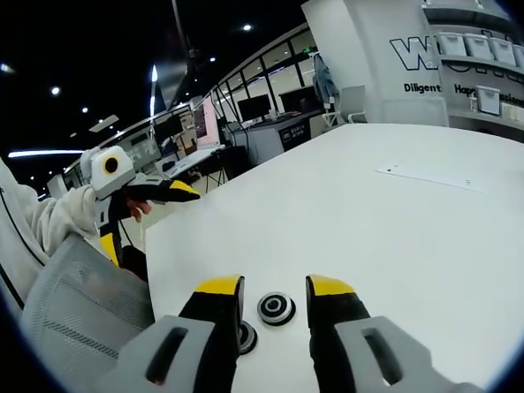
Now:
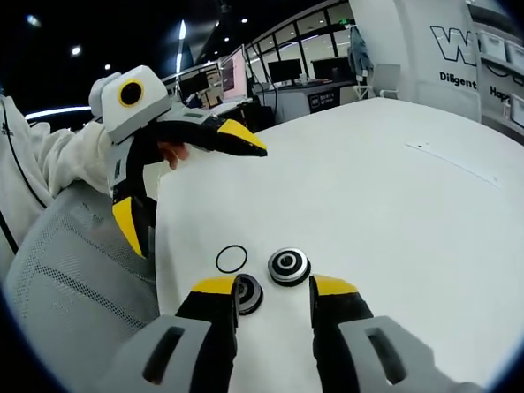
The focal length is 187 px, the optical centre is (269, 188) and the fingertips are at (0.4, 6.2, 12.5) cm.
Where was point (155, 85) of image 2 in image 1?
[127, 160]
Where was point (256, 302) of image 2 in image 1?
[252, 342]
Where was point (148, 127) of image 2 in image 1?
[121, 189]
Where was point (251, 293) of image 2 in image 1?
[246, 335]
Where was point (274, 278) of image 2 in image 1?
[264, 320]
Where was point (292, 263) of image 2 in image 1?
[278, 306]
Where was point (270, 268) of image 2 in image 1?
[260, 312]
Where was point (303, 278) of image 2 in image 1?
[289, 318]
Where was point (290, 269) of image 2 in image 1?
[277, 311]
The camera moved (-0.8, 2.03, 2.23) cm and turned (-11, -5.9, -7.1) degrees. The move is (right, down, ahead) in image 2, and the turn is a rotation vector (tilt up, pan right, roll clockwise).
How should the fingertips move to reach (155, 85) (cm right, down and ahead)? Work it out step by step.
Same point in image 1: (127, 160)
Lens distortion: too large to triangulate
Depth by eye ≈ 14.1 cm
Right of the camera ≈ -11.4 cm
Down from the camera ≈ -10.4 cm
From the fingertips = (right, down, depth) - fingertips = (-11.4, -10.4, 14.1) - (0.4, 6.2, 12.5) = (-11.8, -16.6, 1.6) cm
Between the fingers? no
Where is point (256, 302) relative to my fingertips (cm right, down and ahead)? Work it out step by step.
Same point in image 1: (252, 342)
Lens distortion: too large to triangulate
Depth by eye ≈ 15.2 cm
Right of the camera ≈ -1.2 cm
Down from the camera ≈ 10.7 cm
From the fingertips = (right, down, depth) - fingertips = (-1.2, 10.7, 15.2) - (0.4, 6.2, 12.5) = (-1.6, 4.5, 2.7) cm
Between the fingers? no
